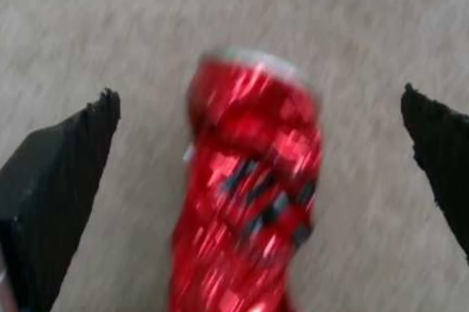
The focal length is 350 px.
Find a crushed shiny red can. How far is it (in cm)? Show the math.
Position in the image: (248, 191)
Edge pixels: (186, 188), (314, 201)
Size in pixels = sqrt((314 - 186)^2 + (201 - 188)^2) = 129 px
Real size ≈ 4.6 cm
Depth = focal length * real size / size in pixels = 350 * 4.6 / 129 = 12.5 cm
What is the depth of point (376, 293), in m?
0.148
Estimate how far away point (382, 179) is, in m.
0.171
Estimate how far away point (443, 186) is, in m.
0.104
